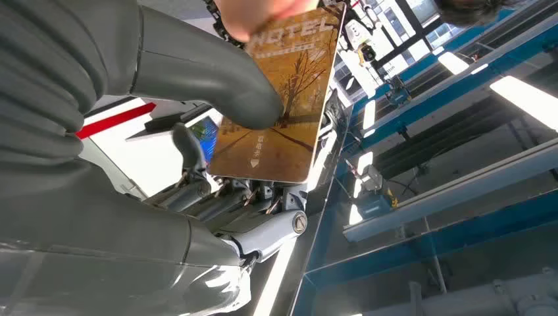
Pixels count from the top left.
- point (187, 106) range from camera: 4.4 feet
- which farther point (375, 182) or point (522, 263): point (375, 182)
- Distance (point (441, 207), point (187, 106)): 6.7 feet
- extra camera distance point (396, 122) compared to point (441, 207): 6.9 feet
- point (389, 263) behind point (541, 255) (depth): 2.0 feet
